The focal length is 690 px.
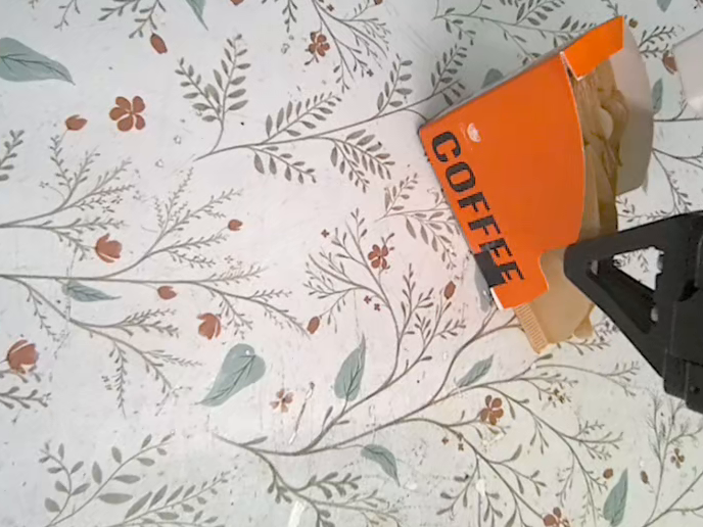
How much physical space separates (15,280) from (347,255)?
0.155 metres

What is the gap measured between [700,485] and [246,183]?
354mm

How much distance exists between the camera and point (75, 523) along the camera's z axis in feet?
0.997

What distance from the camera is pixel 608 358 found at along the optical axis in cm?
43.7

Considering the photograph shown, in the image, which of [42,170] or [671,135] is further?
[671,135]

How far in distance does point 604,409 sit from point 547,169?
17.8 cm

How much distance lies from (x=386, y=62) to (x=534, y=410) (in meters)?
0.210

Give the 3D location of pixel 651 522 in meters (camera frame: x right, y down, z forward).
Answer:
(0.192, 0.153, 0.435)

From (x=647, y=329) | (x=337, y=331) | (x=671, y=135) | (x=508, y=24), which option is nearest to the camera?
(x=647, y=329)

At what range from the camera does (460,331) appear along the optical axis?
39.3 centimetres

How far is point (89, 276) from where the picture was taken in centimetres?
31.6

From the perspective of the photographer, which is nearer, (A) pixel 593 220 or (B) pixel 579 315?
(A) pixel 593 220

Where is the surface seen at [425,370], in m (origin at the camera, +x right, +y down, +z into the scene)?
(0.042, 0.054, 0.380)

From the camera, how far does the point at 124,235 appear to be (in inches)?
12.73

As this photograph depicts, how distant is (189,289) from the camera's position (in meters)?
0.333

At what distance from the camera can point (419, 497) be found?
14.58 inches

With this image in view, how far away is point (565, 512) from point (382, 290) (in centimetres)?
16.8

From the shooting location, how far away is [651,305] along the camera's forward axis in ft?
1.025

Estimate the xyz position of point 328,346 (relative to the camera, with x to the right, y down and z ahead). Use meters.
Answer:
(-0.010, 0.039, 0.358)

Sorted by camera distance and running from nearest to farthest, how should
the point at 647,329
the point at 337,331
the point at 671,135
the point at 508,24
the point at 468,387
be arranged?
the point at 647,329 → the point at 337,331 → the point at 468,387 → the point at 508,24 → the point at 671,135

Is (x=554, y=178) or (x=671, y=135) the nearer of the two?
(x=554, y=178)

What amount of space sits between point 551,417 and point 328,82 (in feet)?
0.741

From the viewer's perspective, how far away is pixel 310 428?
0.350 m
